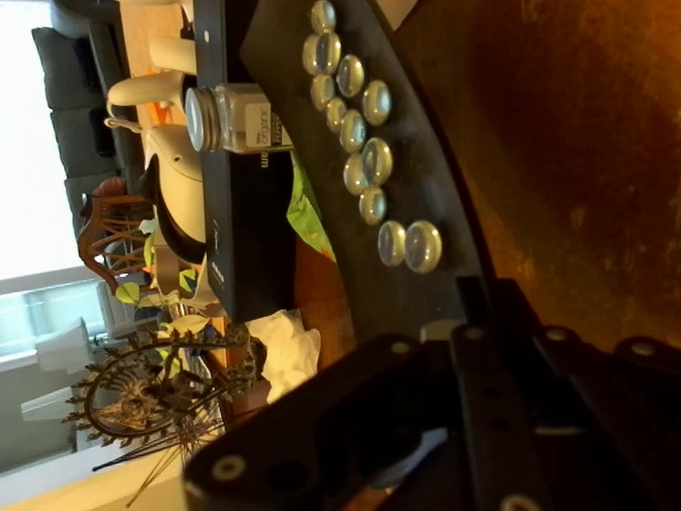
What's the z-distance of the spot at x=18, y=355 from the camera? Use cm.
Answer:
494.6cm.
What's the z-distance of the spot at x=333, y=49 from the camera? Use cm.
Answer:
21.5cm.
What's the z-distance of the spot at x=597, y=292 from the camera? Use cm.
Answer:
22.2cm.
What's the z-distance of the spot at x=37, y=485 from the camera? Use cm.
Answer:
201.4cm.
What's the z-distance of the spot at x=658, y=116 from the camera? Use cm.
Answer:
18.5cm.
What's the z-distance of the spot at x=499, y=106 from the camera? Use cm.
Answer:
25.5cm.
